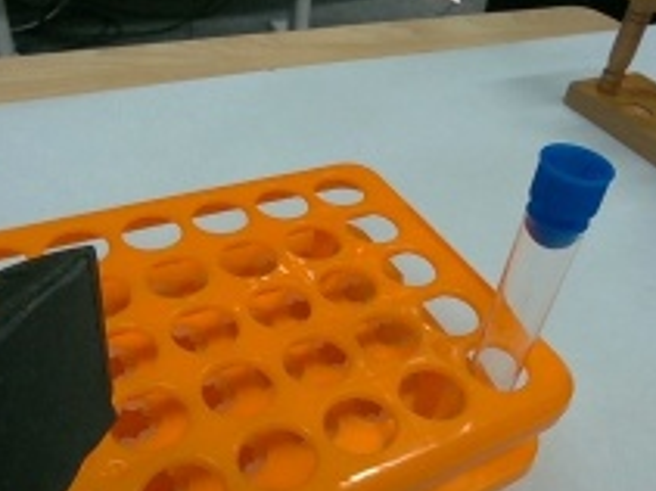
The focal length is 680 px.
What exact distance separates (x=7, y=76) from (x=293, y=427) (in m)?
0.349

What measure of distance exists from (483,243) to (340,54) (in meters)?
0.247

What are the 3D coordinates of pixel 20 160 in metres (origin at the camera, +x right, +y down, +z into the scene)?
(-0.141, -0.039, 0.320)

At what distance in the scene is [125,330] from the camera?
7.24 inches

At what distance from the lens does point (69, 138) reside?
13.33 inches

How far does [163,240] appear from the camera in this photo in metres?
0.281

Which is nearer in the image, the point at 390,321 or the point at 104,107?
the point at 390,321

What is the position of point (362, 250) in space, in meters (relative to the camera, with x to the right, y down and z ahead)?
(0.011, 0.002, 0.219)

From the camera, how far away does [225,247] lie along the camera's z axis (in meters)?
0.213

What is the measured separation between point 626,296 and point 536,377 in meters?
0.131

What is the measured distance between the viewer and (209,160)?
33.8 centimetres

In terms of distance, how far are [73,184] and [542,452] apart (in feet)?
0.745

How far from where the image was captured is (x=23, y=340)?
7.1 centimetres

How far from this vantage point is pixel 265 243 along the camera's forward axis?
216mm

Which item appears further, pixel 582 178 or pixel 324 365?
pixel 324 365

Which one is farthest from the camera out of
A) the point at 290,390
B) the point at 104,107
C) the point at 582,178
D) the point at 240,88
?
the point at 240,88

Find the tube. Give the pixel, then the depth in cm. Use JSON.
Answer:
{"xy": [551, 240], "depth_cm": 15.0}

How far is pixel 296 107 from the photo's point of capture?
390 mm
